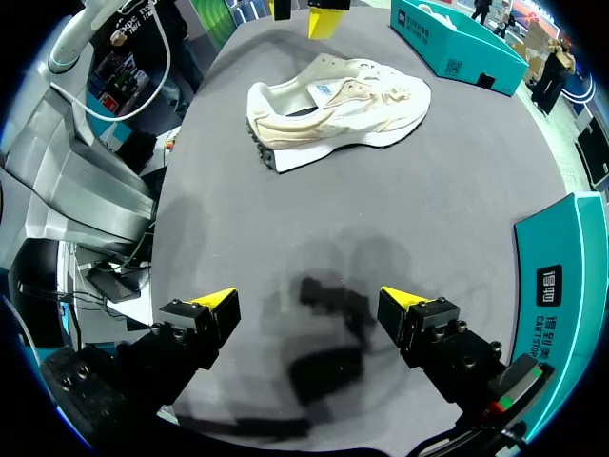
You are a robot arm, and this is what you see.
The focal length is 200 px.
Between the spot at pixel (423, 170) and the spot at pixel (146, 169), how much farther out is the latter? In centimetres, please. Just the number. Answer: 42.6
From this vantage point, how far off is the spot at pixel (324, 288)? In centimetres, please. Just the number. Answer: 22.8
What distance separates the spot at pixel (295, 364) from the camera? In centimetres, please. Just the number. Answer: 20.3
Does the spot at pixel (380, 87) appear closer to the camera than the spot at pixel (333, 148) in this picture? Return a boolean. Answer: true
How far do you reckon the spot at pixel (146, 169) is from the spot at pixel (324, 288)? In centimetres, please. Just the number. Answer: 93.1
